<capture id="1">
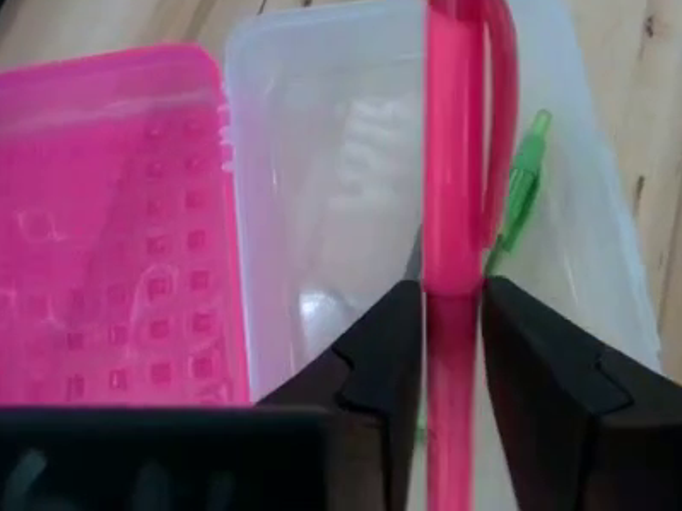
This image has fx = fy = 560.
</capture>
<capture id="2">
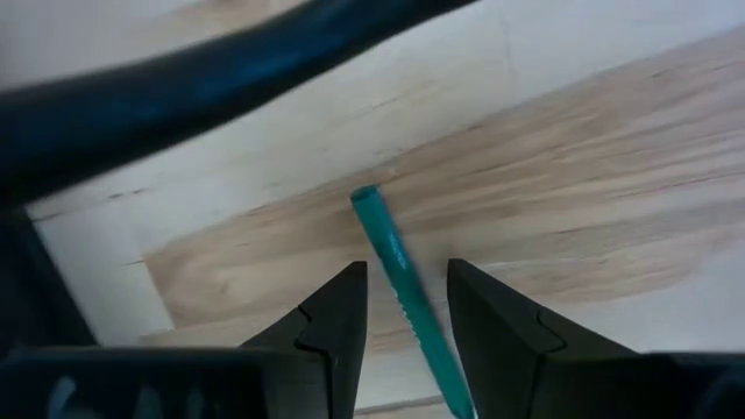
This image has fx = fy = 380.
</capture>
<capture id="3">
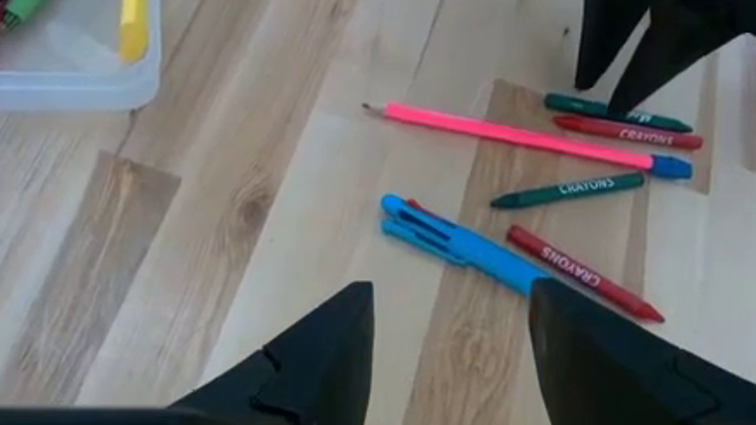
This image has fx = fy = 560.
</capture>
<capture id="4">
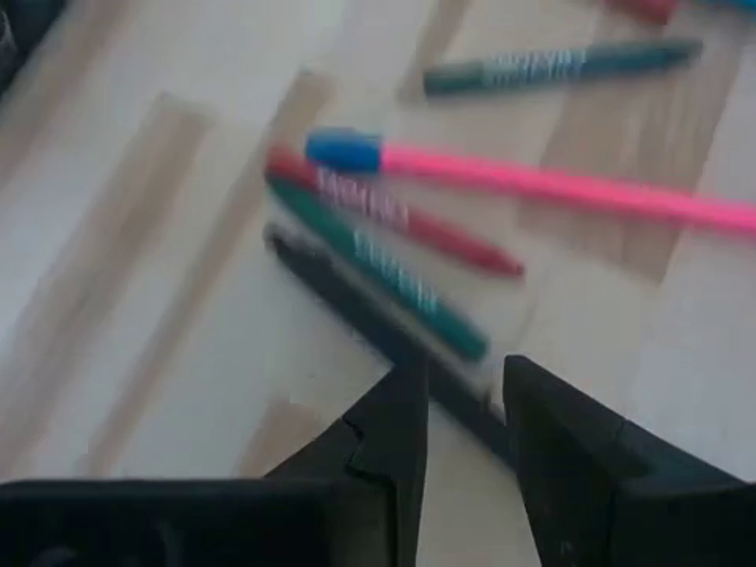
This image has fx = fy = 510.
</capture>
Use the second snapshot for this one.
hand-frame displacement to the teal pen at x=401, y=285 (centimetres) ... 0.2 left; 0.6 down; 0.6 forward
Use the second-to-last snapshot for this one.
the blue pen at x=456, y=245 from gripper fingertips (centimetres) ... 15.5
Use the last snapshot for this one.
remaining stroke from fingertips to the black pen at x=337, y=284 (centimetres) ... 4.8
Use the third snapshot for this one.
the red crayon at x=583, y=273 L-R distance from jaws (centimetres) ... 7.8 right
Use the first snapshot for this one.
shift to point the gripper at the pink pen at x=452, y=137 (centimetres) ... 0.2 left; 3.4 up
